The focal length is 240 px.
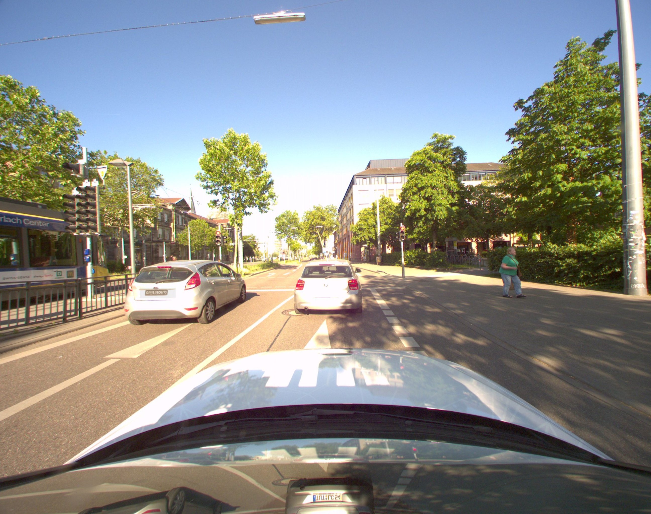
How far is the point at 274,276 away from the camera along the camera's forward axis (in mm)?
18515

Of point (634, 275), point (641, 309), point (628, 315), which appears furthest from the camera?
point (634, 275)

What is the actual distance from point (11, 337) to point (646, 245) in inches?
612

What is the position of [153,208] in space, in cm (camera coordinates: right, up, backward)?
(-2527, 661, -3486)

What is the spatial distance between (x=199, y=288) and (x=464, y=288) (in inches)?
373

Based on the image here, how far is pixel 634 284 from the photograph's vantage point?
23.3 ft

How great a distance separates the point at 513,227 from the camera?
2440 centimetres

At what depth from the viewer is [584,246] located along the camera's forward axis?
11.0m

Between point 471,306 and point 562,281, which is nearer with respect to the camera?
point 471,306

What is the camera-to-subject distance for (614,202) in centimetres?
842

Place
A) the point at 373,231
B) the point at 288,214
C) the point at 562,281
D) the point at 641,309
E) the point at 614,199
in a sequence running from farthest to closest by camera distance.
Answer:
the point at 288,214, the point at 373,231, the point at 562,281, the point at 614,199, the point at 641,309

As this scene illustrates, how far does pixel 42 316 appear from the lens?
6.14 meters

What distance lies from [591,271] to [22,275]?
19.2m

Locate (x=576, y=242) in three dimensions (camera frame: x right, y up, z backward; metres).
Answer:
(10.51, 0.54, -10.38)

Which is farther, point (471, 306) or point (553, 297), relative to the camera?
point (553, 297)

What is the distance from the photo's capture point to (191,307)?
198 inches

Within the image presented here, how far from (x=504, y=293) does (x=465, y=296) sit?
3.77 ft

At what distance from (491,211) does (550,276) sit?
23356mm

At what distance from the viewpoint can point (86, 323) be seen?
5.47m

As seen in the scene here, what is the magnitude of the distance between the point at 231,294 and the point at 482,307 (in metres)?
6.97

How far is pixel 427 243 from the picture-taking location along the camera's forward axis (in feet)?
162

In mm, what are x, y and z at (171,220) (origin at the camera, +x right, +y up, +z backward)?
(-42819, 9437, -65924)
